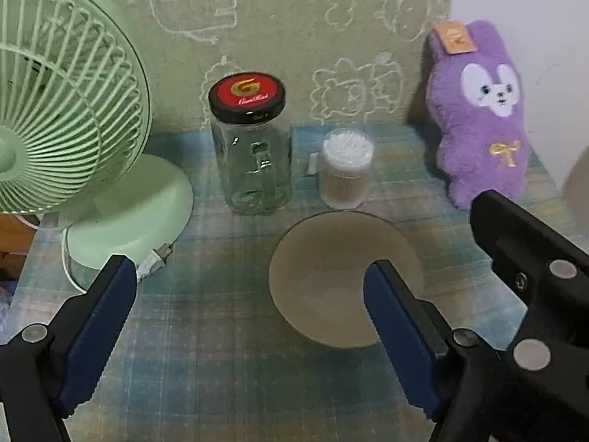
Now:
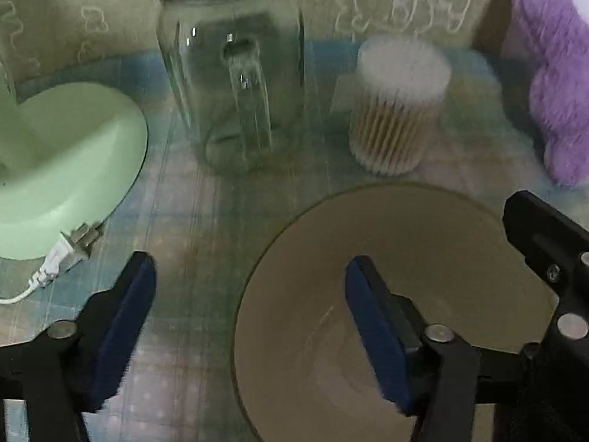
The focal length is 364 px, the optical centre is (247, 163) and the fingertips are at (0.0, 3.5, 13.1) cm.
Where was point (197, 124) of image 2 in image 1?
[233, 185]
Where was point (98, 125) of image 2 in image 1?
[163, 184]
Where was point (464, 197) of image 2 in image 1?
[389, 222]
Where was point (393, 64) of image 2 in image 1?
[344, 147]
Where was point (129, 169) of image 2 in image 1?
[185, 212]
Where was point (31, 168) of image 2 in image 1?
[117, 212]
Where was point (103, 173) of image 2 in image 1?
[170, 214]
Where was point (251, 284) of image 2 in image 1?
[270, 269]
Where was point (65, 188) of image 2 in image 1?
[147, 223]
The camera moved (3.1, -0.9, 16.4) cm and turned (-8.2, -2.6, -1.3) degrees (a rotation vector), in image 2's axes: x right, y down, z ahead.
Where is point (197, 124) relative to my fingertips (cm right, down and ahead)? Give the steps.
Same point in image 1: (233, 185)
Lens distortion: small
Without the rotation = (233, 185) rotated by (8.2, 2.6, 1.3) degrees = (250, 133)
Parallax in x = 250 - 197 = 53 px
Pixels from centre = 250 - 247 = 3 px
Depth = (focal length * move right - pixels from centre * move ahead) / parallax = (364 * 3.1 - 3 * 16.4) / 53 = (1128.4 - 49.2) / 53 = 1079.2 / 53 = 20.4 cm
Right of the camera = (x - centre x) * depth / focal length = (197 - 247) * 20.4 / 364 = -2.8 cm
Down from the camera = (y - centre y) * depth / focal length = (124 - 163) * 20.4 / 364 = -2.2 cm
From the fingertips = (right, down, depth) - fingertips = (-2.8, -2.2, 20.4) - (0.0, 3.5, 13.1) = (-2.8, -5.7, 7.3) cm
Between the fingers? no
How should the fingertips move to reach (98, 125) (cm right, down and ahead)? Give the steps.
Same point in image 1: (163, 184)
Lens distortion: too large to triangulate
Estimated depth ~ 25.8 cm
Right of the camera ~ -11.3 cm
Down from the camera ~ -2.9 cm
From the fingertips = (right, down, depth) - fingertips = (-11.3, -2.9, 25.8) - (0.0, 3.5, 13.1) = (-11.3, -6.4, 12.7) cm
Between the fingers? no
